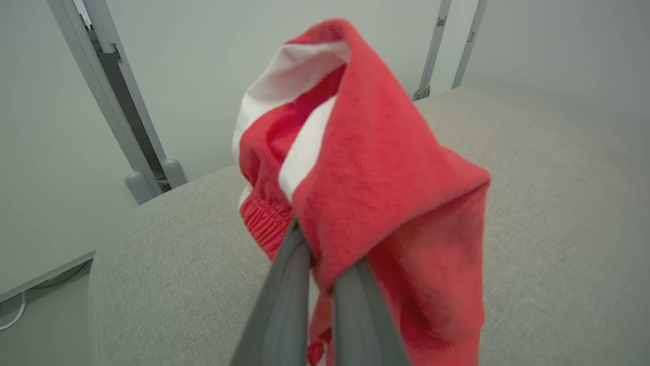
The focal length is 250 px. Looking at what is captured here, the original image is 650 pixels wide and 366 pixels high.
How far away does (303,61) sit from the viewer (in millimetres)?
101

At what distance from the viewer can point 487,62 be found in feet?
2.99

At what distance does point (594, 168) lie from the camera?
39.2 cm

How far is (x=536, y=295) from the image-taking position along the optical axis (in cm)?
22.1

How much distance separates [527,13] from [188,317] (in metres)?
1.14

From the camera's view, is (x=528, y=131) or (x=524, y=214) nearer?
(x=524, y=214)

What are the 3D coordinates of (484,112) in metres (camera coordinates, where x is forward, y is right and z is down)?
(0.535, 0.356, -0.152)

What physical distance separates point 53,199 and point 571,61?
1.36m

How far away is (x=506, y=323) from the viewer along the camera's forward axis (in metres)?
0.20

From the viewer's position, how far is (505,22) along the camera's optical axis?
2.649 feet

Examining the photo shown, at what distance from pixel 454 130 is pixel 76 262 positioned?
89.1 cm

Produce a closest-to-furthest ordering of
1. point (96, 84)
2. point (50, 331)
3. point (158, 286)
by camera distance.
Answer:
point (158, 286) < point (96, 84) < point (50, 331)

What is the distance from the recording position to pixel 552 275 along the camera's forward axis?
236 mm

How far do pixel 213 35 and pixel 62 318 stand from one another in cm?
72.6

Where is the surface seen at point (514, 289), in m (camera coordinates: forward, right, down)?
(0.225, 0.181, 0.101)

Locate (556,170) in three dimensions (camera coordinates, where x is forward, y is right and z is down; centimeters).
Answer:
(37.2, 36.7, -1.7)

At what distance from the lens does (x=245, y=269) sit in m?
0.24

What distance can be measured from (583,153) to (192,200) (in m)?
0.66

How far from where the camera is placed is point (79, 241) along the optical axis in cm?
55.3

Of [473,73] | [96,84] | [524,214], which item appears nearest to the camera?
[524,214]

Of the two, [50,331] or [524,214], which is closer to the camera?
[524,214]

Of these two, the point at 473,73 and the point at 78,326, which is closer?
the point at 78,326

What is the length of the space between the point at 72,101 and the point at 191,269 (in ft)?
1.44
